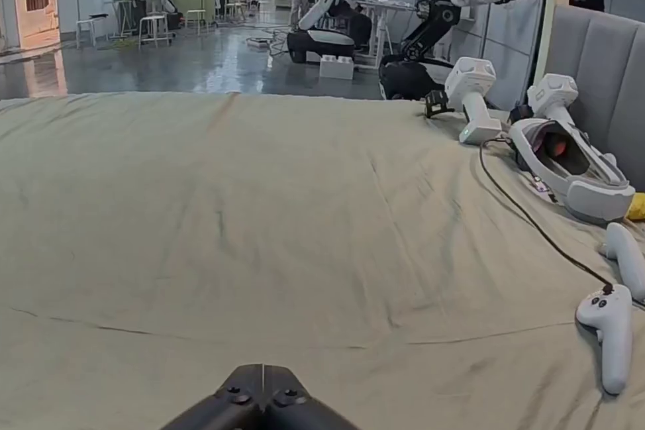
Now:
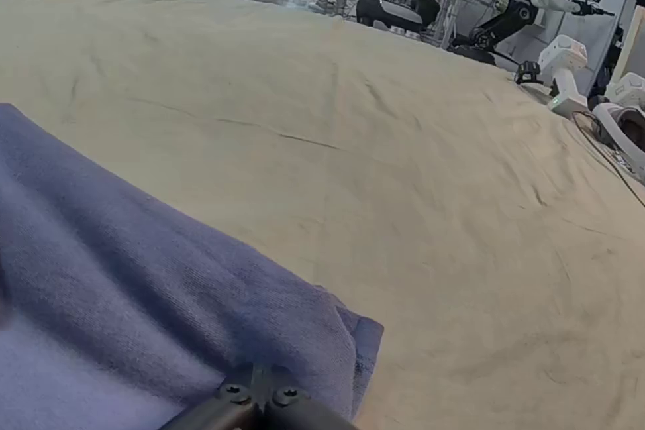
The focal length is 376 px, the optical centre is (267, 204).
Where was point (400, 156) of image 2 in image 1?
[215, 321]
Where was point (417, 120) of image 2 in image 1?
[258, 251]
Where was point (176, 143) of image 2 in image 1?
[15, 356]
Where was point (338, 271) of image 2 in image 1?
out of view
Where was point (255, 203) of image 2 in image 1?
[62, 417]
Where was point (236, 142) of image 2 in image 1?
[60, 345]
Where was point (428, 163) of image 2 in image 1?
[245, 322]
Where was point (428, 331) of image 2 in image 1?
out of view
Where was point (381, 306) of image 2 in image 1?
out of view
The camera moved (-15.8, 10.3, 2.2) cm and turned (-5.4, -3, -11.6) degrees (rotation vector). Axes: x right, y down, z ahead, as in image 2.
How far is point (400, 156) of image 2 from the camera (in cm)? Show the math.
Same point in image 1: (215, 321)
Lens distortion: too large to triangulate
Estimated depth ≈ 30.3 cm
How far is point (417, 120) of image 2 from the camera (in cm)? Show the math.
Same point in image 1: (258, 251)
Lens distortion: too large to triangulate
Estimated depth ≈ 38.2 cm
